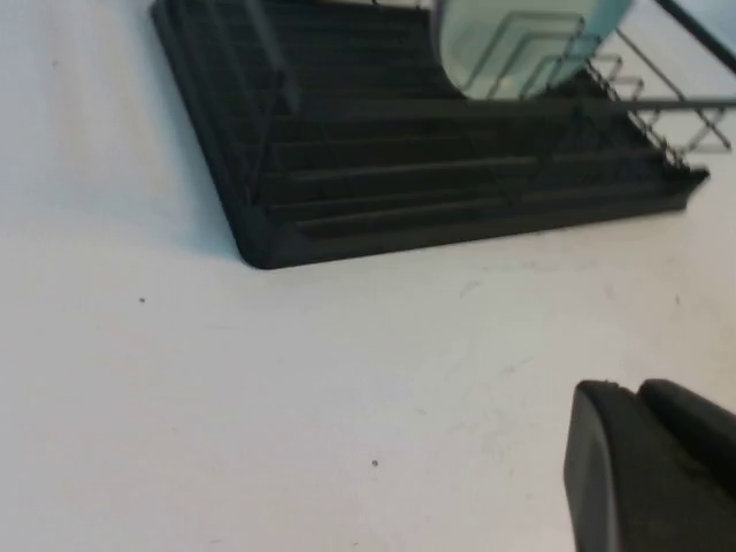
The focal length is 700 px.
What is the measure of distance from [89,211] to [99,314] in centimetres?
8.7

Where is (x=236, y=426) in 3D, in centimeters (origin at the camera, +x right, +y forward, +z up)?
(-7.4, 38.5, -7.9)

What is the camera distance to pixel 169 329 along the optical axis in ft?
1.37

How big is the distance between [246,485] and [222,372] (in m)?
0.07

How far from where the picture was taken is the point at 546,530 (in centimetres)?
37.1

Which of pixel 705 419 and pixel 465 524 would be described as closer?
pixel 705 419

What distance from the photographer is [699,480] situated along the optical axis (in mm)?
82

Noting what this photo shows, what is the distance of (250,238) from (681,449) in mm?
383

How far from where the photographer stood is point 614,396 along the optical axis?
0.345 feet

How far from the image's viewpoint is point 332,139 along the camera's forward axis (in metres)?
0.53

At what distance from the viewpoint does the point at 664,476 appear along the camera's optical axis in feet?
0.27

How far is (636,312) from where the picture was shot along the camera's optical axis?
49.3 cm

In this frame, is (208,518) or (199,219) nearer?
(208,518)

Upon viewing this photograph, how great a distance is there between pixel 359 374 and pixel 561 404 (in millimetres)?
125

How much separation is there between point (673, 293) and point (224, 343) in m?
0.32

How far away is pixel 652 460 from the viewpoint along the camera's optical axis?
0.09m

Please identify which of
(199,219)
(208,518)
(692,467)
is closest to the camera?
(692,467)

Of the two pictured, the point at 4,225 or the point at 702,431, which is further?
the point at 4,225

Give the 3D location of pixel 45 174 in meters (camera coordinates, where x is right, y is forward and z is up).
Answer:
(-0.221, 0.479, 0.074)

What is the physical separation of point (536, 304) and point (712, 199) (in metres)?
0.23

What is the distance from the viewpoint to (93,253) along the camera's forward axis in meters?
0.44

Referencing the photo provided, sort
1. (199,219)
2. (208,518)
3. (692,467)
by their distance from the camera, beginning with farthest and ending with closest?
(199,219) → (208,518) → (692,467)

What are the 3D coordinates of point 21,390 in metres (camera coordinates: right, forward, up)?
(-0.186, 0.376, -0.057)
